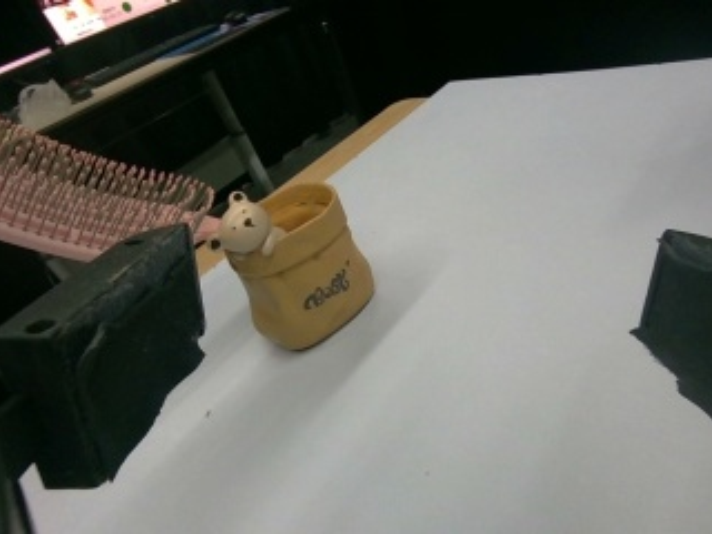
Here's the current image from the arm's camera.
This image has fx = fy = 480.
As for the surface at (639, 361) and the cup @ (308, 268), the farther away is the cup @ (308, 268).
As for the surface at (65, 110) and the surface at (236, 152), the farther away is the surface at (236, 152).
As for the surface at (83, 58) and the surface at (354, 370), the farther away is the surface at (83, 58).
As for the surface at (637, 230) and the surface at (228, 510), the farther away is the surface at (637, 230).
In the real scene, the cup @ (308, 268) and the surface at (236, 152) are separated by 1.67 metres, point to point.
The surface at (65, 110) lies at a distance from the surface at (83, 58) of about 0.47 metres.
